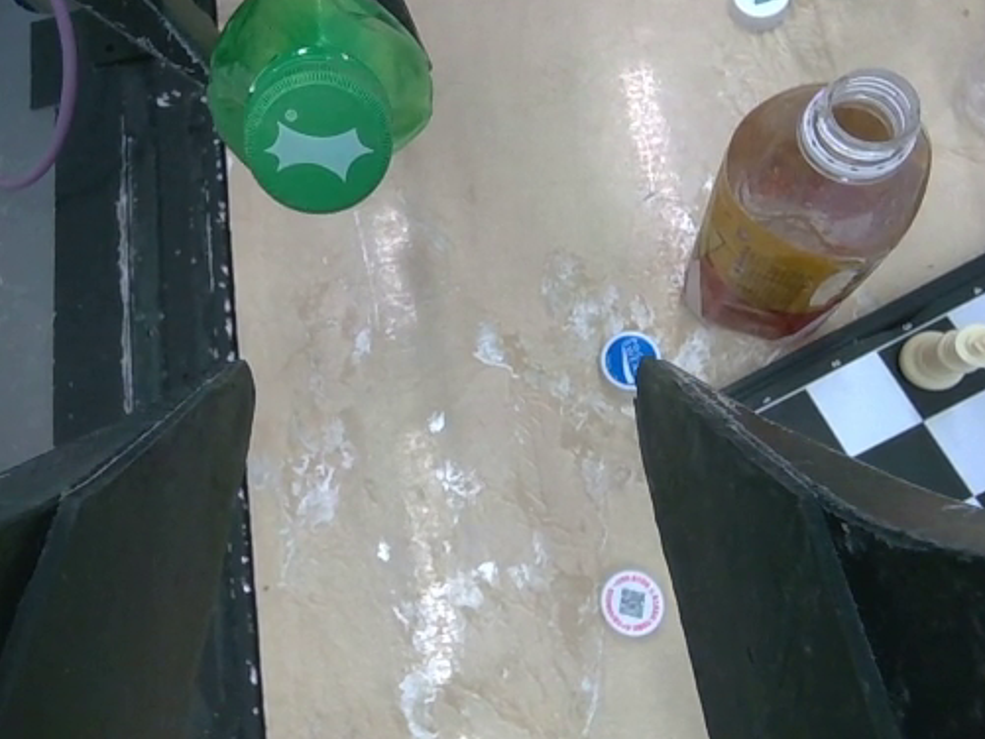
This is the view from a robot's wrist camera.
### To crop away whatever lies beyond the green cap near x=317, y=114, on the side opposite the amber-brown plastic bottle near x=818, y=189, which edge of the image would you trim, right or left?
Left.

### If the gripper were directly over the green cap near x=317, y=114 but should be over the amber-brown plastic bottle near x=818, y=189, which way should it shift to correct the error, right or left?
Right.

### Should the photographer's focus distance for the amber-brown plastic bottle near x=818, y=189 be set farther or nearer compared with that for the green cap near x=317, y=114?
Farther.

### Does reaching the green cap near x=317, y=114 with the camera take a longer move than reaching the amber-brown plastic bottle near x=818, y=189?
No.

